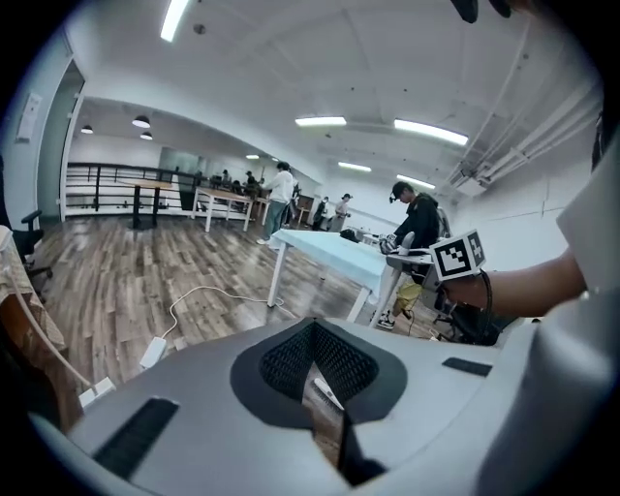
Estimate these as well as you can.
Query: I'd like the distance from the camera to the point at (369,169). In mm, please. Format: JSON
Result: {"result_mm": 4744}
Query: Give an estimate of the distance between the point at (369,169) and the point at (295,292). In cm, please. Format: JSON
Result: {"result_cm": 502.9}
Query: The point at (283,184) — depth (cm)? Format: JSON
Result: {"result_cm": 287.1}
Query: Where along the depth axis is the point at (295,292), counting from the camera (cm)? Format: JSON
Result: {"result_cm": 173.5}
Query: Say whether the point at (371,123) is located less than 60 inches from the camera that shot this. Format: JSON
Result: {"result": false}
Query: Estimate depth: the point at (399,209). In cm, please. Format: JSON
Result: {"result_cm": 552.0}
